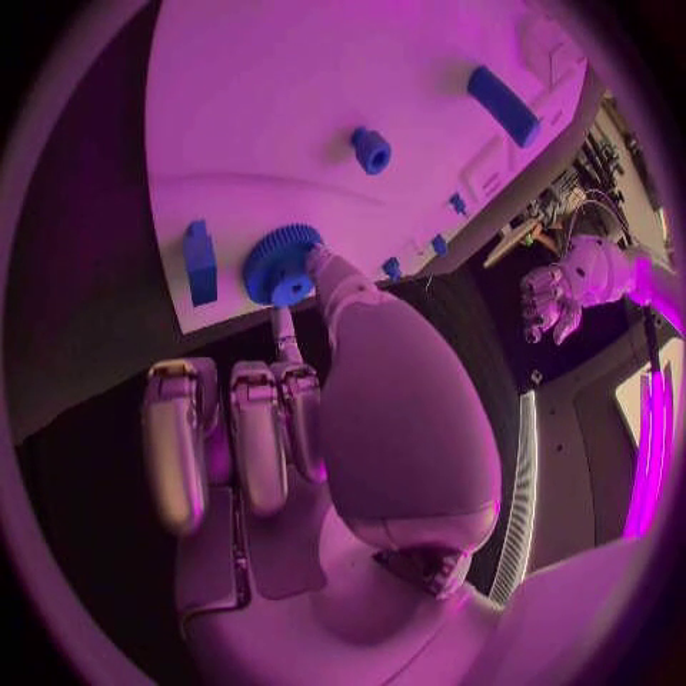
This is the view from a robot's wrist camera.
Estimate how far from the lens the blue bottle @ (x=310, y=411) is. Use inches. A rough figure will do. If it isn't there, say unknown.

unknown

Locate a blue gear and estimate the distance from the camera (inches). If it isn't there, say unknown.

(x=279, y=263), 4 inches

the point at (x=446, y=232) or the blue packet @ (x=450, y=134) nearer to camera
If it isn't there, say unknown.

unknown

